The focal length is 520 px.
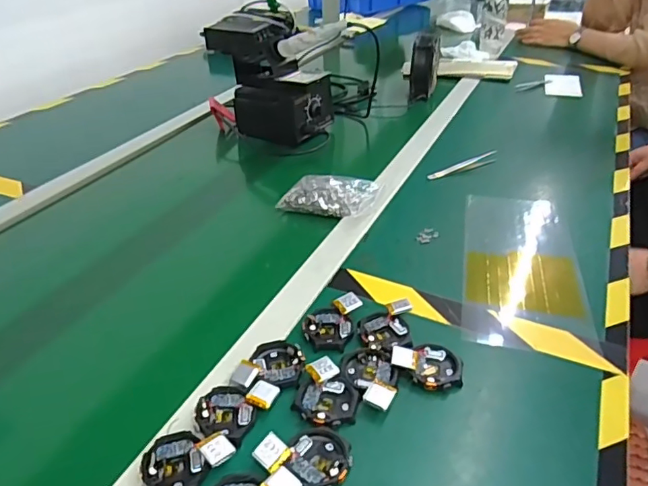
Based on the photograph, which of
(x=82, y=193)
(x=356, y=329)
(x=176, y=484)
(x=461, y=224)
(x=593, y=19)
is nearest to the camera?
(x=176, y=484)

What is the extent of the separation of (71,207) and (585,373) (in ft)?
2.55

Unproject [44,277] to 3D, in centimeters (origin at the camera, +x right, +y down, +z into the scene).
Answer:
(-43.5, 5.4, 81.5)

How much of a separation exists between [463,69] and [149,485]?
1.20 meters

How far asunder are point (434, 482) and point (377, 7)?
1.91 metres

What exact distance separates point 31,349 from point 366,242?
0.53 meters

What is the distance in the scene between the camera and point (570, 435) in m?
0.42

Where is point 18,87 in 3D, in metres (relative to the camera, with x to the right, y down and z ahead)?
(-1.268, -0.644, 2.176)

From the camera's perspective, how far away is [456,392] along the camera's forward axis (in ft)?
1.49

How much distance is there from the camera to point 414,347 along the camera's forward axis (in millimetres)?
492

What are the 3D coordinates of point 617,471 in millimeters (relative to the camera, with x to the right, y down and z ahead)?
(220, 172, 393)

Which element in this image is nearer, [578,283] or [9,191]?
[578,283]

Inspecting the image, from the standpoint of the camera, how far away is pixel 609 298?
561 mm

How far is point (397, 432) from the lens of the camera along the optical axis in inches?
16.76

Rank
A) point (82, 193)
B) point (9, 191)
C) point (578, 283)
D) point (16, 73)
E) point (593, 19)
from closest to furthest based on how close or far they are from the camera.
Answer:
point (578, 283) < point (9, 191) < point (82, 193) < point (593, 19) < point (16, 73)

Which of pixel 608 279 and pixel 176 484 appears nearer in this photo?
pixel 176 484

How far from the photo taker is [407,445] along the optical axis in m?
0.42

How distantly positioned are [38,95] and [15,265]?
1.78 meters

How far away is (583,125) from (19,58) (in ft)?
7.12

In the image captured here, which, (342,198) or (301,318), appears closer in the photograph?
(301,318)

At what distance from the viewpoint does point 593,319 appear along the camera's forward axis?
21.05 inches

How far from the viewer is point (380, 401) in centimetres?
42.7

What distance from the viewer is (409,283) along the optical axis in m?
0.59
